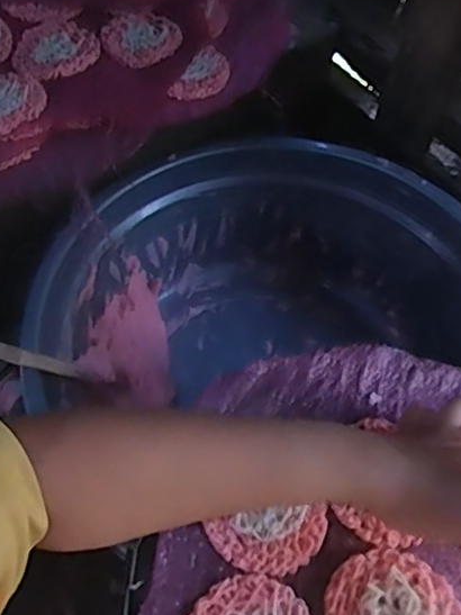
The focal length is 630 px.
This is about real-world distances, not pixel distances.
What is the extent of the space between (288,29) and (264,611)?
0.497m

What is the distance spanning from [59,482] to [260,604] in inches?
6.23

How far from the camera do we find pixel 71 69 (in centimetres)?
53.6

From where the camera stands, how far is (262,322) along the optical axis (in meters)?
0.721

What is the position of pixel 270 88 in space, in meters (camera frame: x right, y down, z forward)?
(0.036, -0.205, 0.573)

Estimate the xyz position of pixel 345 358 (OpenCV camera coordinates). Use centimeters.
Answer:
(8.3, 3.5, 47.8)

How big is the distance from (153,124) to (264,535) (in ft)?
1.089

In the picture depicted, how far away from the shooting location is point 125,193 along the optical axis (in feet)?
1.926

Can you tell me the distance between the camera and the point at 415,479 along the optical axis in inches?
13.79

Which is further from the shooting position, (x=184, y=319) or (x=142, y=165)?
(x=184, y=319)

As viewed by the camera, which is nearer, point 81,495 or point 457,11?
point 81,495

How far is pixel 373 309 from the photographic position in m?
0.711

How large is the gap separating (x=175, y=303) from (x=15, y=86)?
11.85 inches

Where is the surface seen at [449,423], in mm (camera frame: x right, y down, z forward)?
(132, 69, 407)

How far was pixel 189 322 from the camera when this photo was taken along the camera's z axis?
2.333 feet

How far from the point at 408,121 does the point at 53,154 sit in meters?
0.378

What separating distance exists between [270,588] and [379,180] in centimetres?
38.0

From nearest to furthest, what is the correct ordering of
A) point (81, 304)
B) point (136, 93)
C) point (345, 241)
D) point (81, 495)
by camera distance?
point (81, 495), point (136, 93), point (81, 304), point (345, 241)

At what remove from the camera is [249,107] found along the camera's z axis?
574 millimetres

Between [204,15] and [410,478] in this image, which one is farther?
[204,15]

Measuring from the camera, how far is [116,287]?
0.640 metres

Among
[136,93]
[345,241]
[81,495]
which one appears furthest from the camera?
[345,241]

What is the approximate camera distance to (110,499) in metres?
0.327
